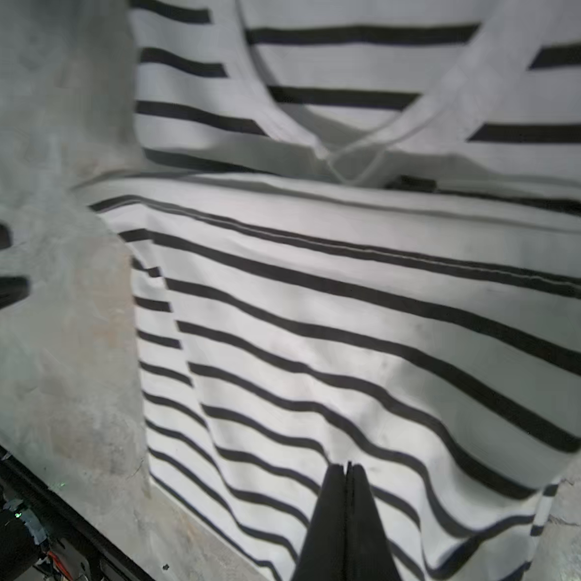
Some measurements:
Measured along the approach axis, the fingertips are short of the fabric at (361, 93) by 65 mm.
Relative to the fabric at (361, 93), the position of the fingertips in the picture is lower.
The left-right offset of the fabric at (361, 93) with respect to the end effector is 8 mm right.
